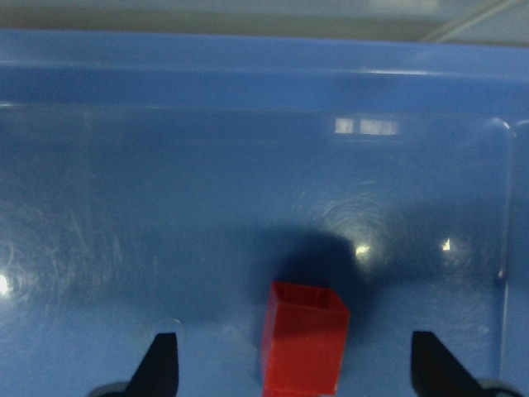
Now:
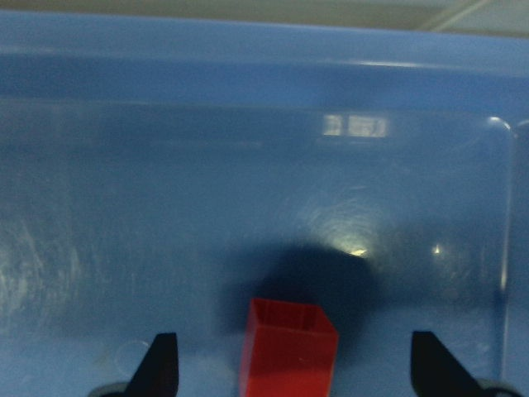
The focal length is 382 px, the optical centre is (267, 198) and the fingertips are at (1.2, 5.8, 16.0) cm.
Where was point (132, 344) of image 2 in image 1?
[166, 321]
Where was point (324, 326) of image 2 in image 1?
[337, 305]
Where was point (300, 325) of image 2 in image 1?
[316, 304]
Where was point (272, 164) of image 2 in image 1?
[288, 160]
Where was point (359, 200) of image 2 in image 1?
[369, 194]
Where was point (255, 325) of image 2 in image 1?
[276, 302]
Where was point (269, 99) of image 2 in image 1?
[285, 102]
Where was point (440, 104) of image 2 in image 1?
[444, 106]
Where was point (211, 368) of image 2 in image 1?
[236, 337]
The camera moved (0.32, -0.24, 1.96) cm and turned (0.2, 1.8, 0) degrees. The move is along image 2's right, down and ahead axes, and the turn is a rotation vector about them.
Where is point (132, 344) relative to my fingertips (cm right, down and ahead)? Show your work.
Same point in image 1: (166, 321)
Lens distortion: small
Without the rotation = (166, 321) rotated by (-0.2, -1.8, 0) degrees = (153, 324)
Shift in x = 153 - 132 = 21 px
Pixels from centre = 153 - 267 = -114 px
Depth = (focal length · move right - pixels from centre · move ahead) / shift = (382 · 0.32 - (-114) · 1.96) / 21 = (122.24 - (-223.44)) / 21 = 345.68 / 21 = 16.5 cm
Right of the camera = (x - centre x) · depth / focal length = (132 - 267) · 16.5 / 382 = -5.8 cm
Down from the camera = (y - centre y) · depth / focal length = (344 - 198) · 16.5 / 382 = 6.3 cm
Offset = (right, down, depth) - fingertips = (-5.8, 6.3, 16.5) - (1.2, 5.8, 16.0) = (-7.0, 0.5, 0.5) cm
Would the fingertips close on that exact spot? no
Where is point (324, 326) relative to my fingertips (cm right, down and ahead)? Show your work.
Same point in image 1: (337, 305)
Lens distortion: small
Without the rotation = (337, 305) rotated by (-0.2, -1.8, 0) degrees = (325, 306)
Shift in y = 306 - 326 = -20 px
Pixels from centre = 306 - 198 = 108 px
Depth = (focal length · move down - pixels from centre · move ahead) / shift = (382 · (-0.24) - 108 · 1.96) / (-20) = (-91.68 - 211.68) / (-20) = -303.36 / (-20) = 15.2 cm
Right of the camera = (x - centre x) · depth / focal length = (324 - 267) · 15.2 / 382 = 2.3 cm
Down from the camera = (y - centre y) · depth / focal length = (326 - 198) · 15.2 / 382 = 5.1 cm
Offset = (right, down, depth) - fingertips = (2.3, 5.1, 15.2) - (1.2, 5.8, 16.0) = (1.1, -0.7, -0.8) cm
Would the fingertips close on that exact spot? yes
